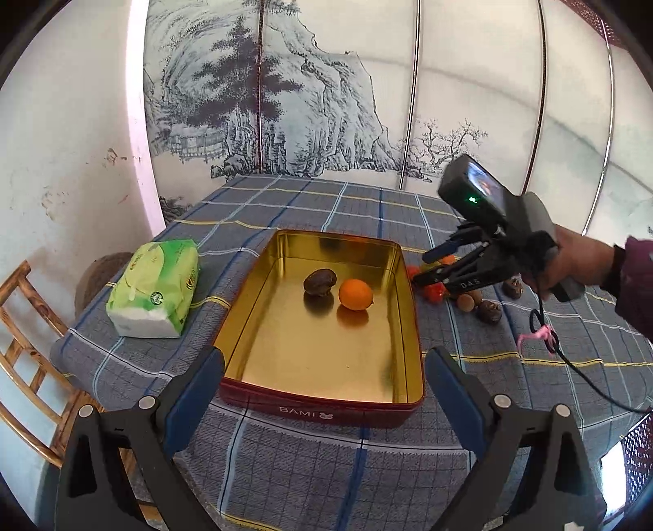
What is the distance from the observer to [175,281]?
0.836 ft

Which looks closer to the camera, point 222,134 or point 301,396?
point 301,396

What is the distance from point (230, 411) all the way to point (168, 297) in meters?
0.146

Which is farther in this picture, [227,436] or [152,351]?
[152,351]

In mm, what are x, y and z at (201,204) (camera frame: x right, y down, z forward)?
(-307, -183, 553)

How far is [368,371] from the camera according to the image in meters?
0.237

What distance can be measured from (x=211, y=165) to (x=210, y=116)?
0.191m

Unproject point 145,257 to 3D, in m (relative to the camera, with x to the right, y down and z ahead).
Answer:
(-0.226, -0.025, 0.257)

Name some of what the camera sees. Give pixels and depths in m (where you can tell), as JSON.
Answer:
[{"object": "cord", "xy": [571, 368]}, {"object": "wooden chair", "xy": [42, 308]}, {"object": "painted folding screen", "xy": [327, 102], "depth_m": 0.658}, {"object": "green tissue pack", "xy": [155, 282], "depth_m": 0.239}, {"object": "checked tablecloth", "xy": [327, 470], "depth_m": 0.158}, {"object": "dark brown fruit", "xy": [320, 282], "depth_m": 0.300}]

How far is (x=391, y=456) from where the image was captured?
0.547 feet

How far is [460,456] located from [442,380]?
0.507ft

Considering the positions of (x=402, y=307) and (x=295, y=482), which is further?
(x=402, y=307)

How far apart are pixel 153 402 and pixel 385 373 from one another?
216 millimetres

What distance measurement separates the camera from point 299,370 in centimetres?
23.5

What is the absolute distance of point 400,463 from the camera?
0.161 m

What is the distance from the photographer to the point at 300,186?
2.174 feet

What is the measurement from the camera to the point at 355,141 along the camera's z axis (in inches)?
29.05

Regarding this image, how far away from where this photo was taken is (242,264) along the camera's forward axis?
1.089 ft
